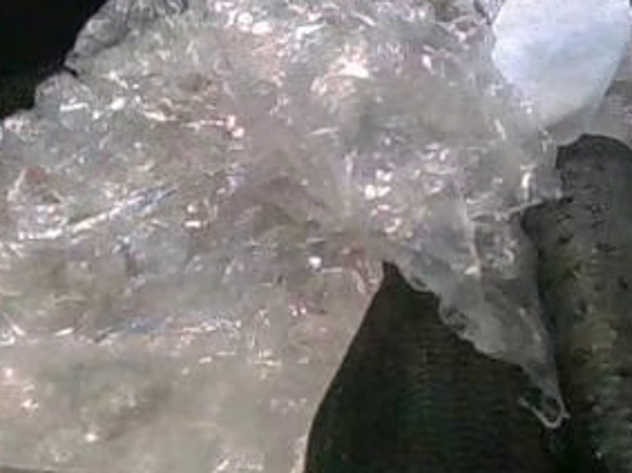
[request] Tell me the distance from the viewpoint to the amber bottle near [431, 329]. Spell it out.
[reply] not found
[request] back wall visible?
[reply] no
